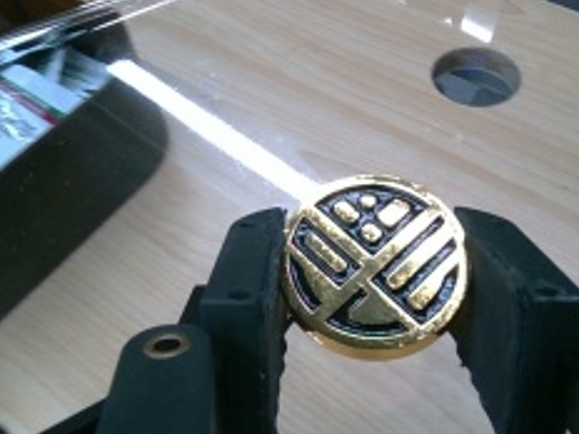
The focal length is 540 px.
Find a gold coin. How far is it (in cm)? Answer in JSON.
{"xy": [373, 263], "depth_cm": 9.0}
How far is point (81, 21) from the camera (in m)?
0.27
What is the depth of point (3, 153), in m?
0.23
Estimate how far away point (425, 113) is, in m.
0.30
